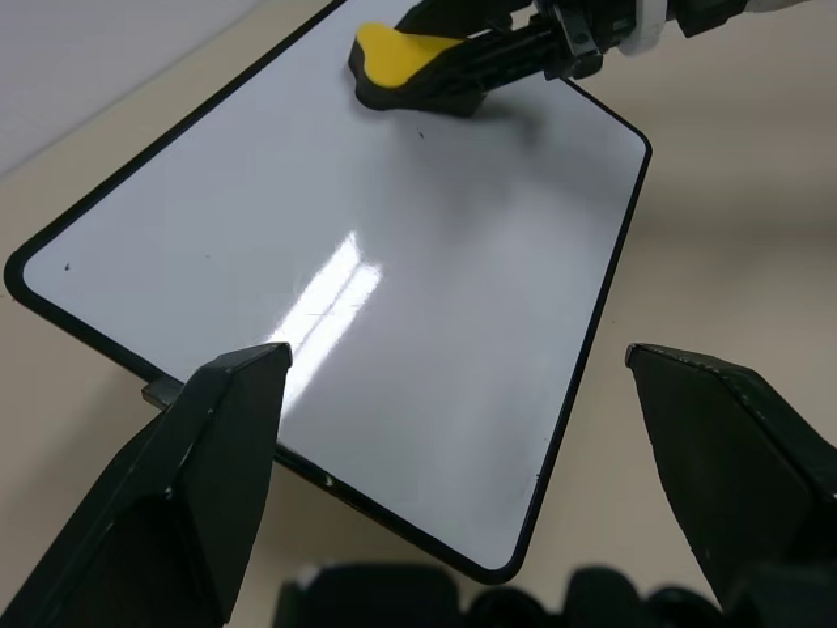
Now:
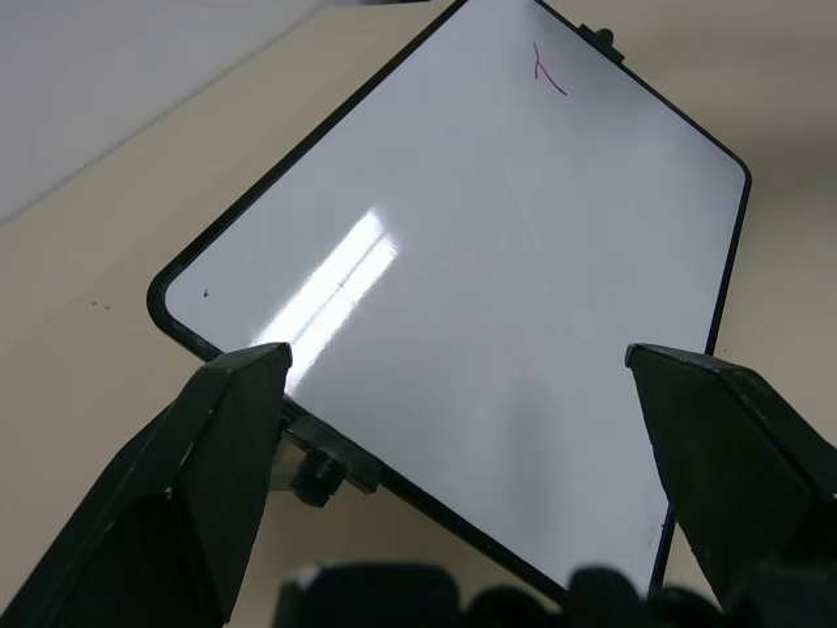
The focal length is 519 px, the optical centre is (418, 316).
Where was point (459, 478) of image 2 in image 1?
[351, 451]
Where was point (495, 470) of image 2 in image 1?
[389, 442]
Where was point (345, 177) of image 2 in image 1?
[238, 155]
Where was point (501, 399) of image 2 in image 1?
[398, 373]
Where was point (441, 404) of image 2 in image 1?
[334, 379]
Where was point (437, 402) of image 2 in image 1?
[330, 377]
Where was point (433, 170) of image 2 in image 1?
[333, 148]
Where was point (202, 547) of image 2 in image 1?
on the gripper
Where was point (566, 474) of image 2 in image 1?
[464, 444]
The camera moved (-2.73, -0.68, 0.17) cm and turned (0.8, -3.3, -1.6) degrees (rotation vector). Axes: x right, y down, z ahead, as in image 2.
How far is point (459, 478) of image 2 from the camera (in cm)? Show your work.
Match in image 1: (351, 451)
Lens distortion: small
Corrected for the turn = (351, 451) rotated by (-0.8, 3.3, 1.6) degrees = (377, 456)
Disparity in x = 377 - 459 = -82 px
Pixels from centre = 377 - 418 = -41 px
Depth = (focal length × move right - pixels from centre × move ahead) / disparity = (519 × (-2.73) - (-41) × 0.17) / (-82) = (-1416.87 - (-6.97)) / (-82) = -1409.9 / (-82) = 17.2 cm
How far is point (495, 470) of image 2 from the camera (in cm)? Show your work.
Match in image 1: (389, 442)
Lens distortion: small
Corrected for the turn = (389, 442) rotated by (-0.8, 3.3, 1.6) degrees = (415, 449)
Disparity in x = 415 - 495 = -80 px
Pixels from centre = 415 - 418 = -3 px
Depth = (focal length × move right - pixels from centre × move ahead) / disparity = (519 × (-2.73) - (-3) × 0.17) / (-80) = (-1416.87 - (-0.51)) / (-80) = -1416.36 / (-80) = 17.7 cm
